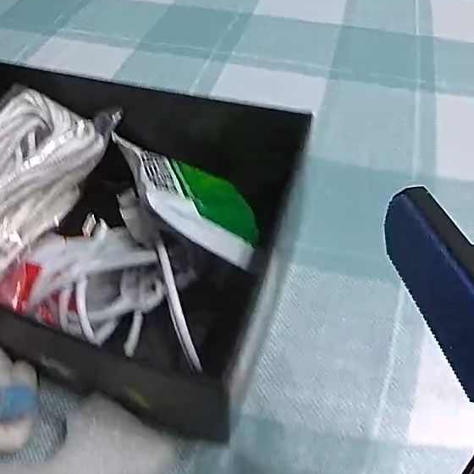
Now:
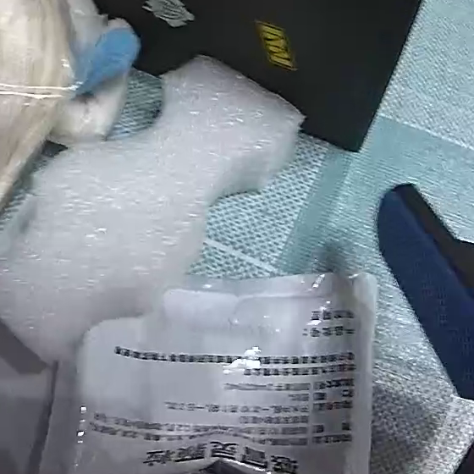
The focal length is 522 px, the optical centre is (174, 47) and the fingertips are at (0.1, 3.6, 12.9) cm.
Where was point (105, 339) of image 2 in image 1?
out of view
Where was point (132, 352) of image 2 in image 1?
out of view
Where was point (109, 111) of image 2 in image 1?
[24, 432]
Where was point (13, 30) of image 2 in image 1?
out of view
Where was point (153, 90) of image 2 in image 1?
[64, 402]
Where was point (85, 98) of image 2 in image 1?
[4, 422]
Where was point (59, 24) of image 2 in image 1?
out of view
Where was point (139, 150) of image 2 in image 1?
out of view
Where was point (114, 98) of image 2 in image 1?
[26, 424]
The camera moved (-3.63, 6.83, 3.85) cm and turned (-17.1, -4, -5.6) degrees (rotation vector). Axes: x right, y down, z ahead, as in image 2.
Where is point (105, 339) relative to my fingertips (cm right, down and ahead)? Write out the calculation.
Same point in image 1: out of view, so can't triangulate
Depth: about 11.0 cm
Right of the camera: about -1.6 cm
Down from the camera: about 7.0 cm
Offset = (right, down, depth) - fingertips = (-1.6, 7.0, 11.0) - (0.1, 3.6, 12.9) = (-1.7, 3.4, -1.9) cm
Would the fingertips close on that exact spot? no
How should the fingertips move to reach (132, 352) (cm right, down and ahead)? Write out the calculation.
Same point in image 1: out of view, so can't triangulate
Depth: about 11.0 cm
Right of the camera: about -1.0 cm
Down from the camera: about 7.3 cm
Offset = (right, down, depth) - fingertips = (-1.0, 7.3, 11.0) - (0.1, 3.6, 12.9) = (-1.1, 3.7, -1.9) cm
Would the fingertips close on that exact spot? no
